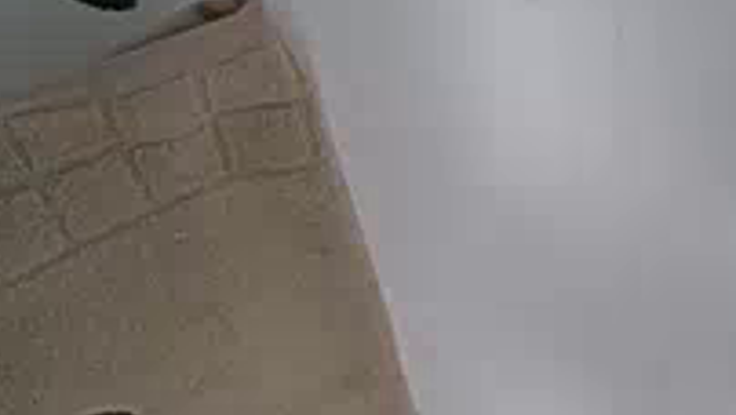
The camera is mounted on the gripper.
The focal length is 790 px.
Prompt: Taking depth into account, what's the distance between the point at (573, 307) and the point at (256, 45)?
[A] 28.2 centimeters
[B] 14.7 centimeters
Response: A

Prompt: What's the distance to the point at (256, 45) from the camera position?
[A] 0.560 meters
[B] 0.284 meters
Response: B

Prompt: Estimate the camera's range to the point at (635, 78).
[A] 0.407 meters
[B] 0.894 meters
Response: A

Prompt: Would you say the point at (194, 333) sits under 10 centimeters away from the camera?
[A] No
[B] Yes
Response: A

